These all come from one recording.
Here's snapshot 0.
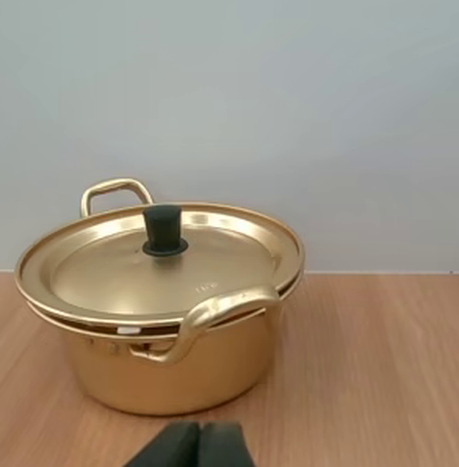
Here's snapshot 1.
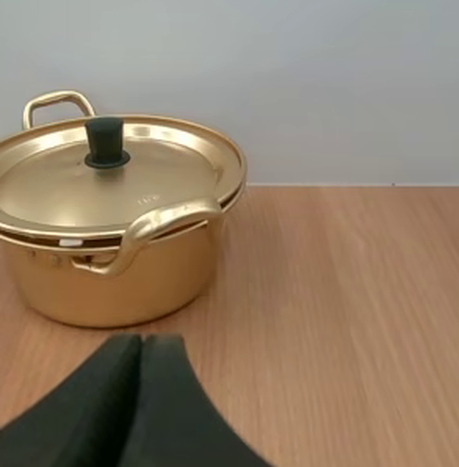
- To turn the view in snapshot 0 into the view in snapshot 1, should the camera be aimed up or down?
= down
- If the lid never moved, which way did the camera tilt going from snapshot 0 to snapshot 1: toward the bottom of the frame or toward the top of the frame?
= toward the bottom of the frame
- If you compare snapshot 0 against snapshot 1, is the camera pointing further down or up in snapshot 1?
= down
